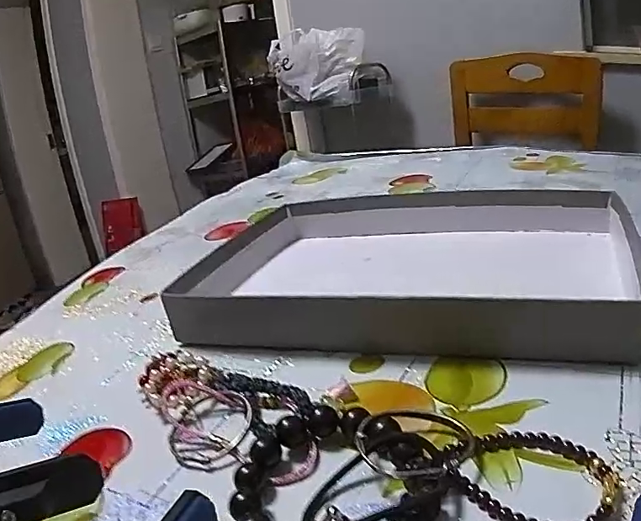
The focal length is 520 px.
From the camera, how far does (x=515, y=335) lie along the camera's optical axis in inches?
9.57

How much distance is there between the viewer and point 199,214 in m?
0.698

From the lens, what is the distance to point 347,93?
1374 mm

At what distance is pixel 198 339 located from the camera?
0.335 meters

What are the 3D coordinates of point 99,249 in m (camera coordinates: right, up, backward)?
(-1.289, 0.107, -2.833)

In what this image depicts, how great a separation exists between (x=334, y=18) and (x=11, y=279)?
9.387ft

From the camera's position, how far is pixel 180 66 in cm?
269.5

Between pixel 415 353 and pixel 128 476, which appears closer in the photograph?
pixel 128 476

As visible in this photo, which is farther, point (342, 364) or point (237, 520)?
point (342, 364)

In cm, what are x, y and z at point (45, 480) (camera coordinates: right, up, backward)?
(-9.3, -6.4, -14.1)

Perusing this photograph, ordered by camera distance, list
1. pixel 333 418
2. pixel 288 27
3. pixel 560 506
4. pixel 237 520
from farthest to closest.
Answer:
pixel 288 27 → pixel 333 418 → pixel 237 520 → pixel 560 506

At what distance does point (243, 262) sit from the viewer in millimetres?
427

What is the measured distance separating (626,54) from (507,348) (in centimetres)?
129.9

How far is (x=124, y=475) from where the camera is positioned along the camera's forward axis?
230mm

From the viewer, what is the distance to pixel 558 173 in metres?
0.578

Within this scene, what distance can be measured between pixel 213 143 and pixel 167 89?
440 millimetres

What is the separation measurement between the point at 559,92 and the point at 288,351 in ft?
3.848

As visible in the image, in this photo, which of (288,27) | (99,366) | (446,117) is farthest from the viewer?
(288,27)

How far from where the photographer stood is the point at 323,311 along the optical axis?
28.2cm

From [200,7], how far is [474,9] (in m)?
1.970

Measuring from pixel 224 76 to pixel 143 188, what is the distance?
70.4cm

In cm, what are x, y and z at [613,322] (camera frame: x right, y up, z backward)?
(13.9, -2.6, -21.8)

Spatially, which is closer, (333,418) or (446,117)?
(333,418)
